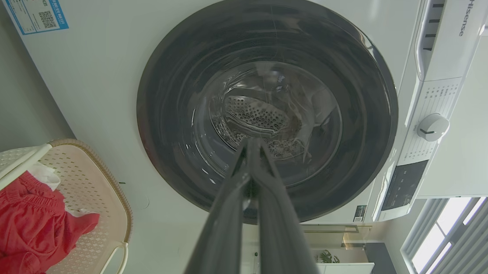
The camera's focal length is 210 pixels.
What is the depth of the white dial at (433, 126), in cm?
40.6
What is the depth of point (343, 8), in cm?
30.7
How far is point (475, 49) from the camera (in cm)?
34.3
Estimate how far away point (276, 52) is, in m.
0.345
